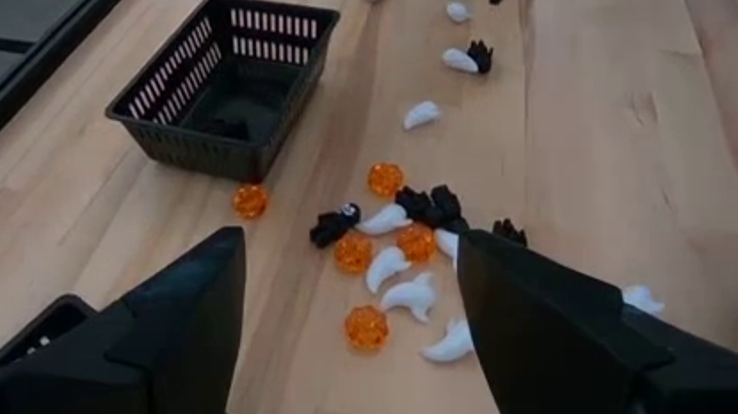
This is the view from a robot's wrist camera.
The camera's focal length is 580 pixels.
[request] What direction, left or right, puts the gripper in line with the orange trinket located at (367, 324)?
[reply] right
[request] How far left or right of the fingertips is the white ghost located at (413, 295), in centimetres?
[reply] right by 4.4
[request] Which way must you shift to be aligned with the basket located at (208, 107): left or right?
[reply] left
